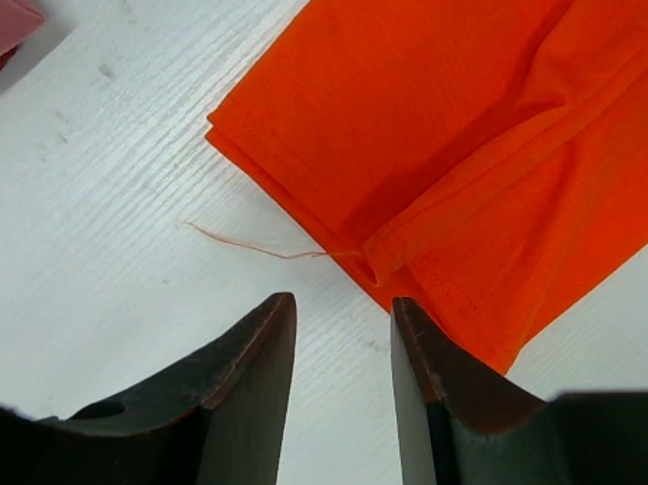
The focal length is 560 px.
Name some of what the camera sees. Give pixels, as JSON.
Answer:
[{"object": "loose orange thread", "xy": [253, 247]}]

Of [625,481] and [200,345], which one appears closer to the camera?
[625,481]

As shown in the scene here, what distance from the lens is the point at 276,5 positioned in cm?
25.6

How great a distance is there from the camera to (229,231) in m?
0.279

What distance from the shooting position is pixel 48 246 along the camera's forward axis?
0.913ft

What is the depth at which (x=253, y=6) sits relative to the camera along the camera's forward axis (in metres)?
0.256

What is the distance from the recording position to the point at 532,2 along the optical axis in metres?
0.252

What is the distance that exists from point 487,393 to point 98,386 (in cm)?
26.0

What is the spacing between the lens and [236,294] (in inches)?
11.24

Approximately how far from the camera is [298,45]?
25.4 cm

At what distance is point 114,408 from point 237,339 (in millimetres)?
35

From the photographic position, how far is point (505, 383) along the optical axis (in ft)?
0.280

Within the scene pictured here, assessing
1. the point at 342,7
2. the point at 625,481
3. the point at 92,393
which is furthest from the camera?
the point at 92,393

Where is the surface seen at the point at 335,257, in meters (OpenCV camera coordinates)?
(0.006, 0.007, 0.278)

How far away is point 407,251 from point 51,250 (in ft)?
0.561

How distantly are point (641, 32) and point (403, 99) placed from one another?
0.109m

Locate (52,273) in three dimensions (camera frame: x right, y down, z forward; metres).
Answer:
(-0.132, 0.015, 0.281)
